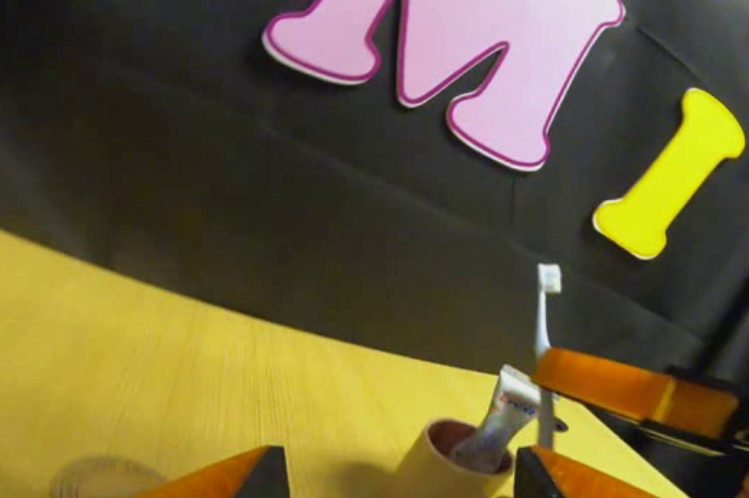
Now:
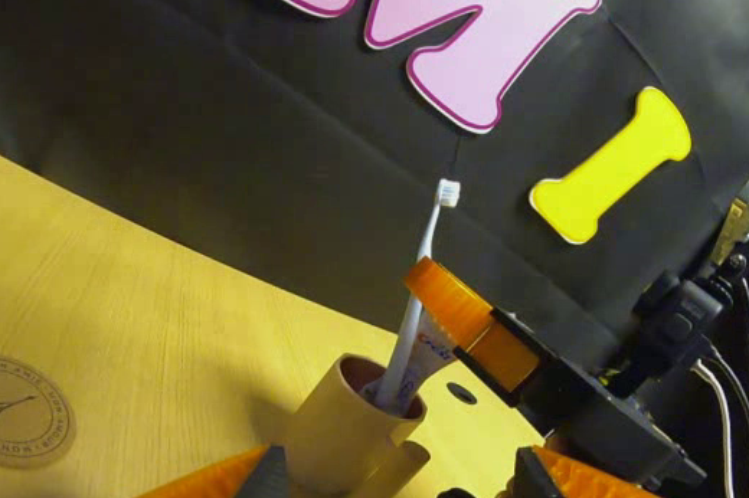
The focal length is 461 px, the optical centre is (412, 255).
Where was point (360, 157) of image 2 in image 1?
[421, 213]
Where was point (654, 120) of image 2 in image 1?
[703, 121]
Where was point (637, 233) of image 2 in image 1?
[709, 237]
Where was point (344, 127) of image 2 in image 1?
[400, 187]
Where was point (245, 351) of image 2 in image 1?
[339, 423]
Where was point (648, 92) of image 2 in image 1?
[692, 94]
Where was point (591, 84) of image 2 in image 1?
[632, 97]
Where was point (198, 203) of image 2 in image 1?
[270, 279]
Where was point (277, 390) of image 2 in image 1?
[373, 456]
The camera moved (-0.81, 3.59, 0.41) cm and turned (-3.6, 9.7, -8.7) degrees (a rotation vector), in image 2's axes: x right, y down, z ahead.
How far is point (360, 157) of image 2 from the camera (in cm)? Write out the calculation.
Match in image 1: (421, 213)
Lens distortion: too large to triangulate
Depth ≈ 52.1 cm
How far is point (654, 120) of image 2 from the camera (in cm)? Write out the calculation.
Match in image 1: (703, 121)
Lens distortion: too large to triangulate
Depth ≈ 63.5 cm
